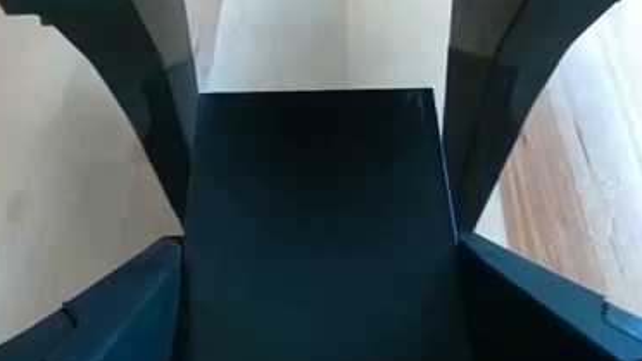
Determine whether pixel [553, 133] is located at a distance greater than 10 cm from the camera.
yes
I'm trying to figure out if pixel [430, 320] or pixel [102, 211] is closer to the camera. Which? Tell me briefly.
Weighing pixel [430, 320] against pixel [102, 211] for camera distance, the nearer is pixel [430, 320].
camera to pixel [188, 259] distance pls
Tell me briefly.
Seen from the camera, pixel [188, 259] lies at a depth of 9.6 cm.
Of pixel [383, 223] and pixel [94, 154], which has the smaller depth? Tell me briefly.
Looking at pixel [383, 223] and pixel [94, 154], the camera sits closer to pixel [383, 223].
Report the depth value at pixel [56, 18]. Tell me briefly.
Measured from the camera, pixel [56, 18] is 10.5 cm away.
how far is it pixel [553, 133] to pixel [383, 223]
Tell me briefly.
The distance from pixel [553, 133] to pixel [383, 223] is 10.0 cm.
